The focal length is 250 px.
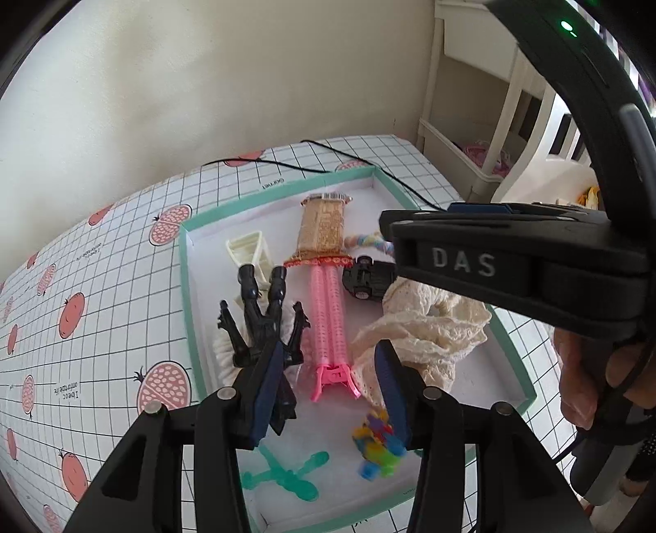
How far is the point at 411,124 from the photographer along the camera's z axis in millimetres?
438

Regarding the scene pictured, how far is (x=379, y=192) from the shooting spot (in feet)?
0.919

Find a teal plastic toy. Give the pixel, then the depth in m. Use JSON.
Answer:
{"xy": [286, 476], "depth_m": 0.139}

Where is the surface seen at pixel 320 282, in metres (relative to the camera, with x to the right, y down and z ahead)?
(-0.005, 0.000, 0.196)

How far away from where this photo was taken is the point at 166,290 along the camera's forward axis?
0.225 meters

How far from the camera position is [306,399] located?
171 millimetres

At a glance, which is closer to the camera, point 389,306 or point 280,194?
point 389,306

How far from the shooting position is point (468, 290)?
0.202ft

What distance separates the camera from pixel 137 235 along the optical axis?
0.886ft

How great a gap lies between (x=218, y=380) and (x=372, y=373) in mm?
110

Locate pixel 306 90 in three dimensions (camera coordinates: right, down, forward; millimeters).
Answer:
(-36, -335, 345)

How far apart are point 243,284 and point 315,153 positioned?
269 millimetres

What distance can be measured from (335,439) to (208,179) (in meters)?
0.361

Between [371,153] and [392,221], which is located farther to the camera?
[371,153]

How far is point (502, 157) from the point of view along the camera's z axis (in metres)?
0.391

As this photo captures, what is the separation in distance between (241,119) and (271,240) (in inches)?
11.18

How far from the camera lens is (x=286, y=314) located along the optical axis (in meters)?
0.169

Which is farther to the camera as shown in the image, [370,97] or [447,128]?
[447,128]
